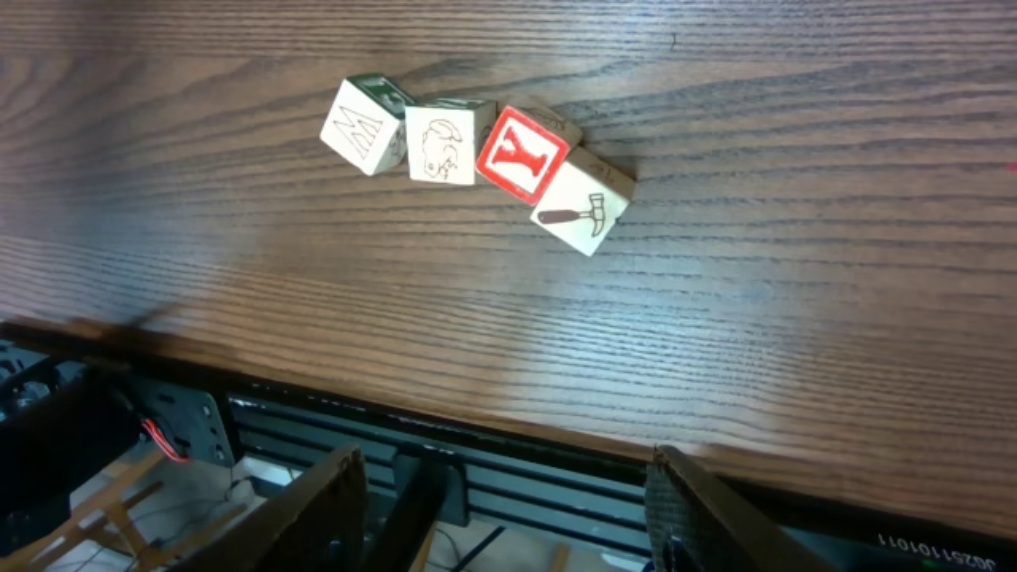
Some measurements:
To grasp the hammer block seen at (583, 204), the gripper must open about 2.9 cm.
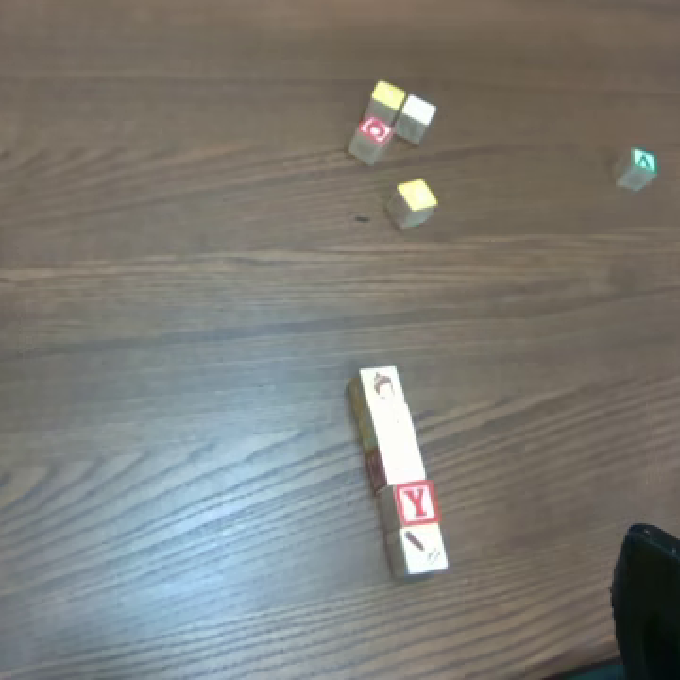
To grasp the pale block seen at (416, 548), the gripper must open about 4.0 cm.
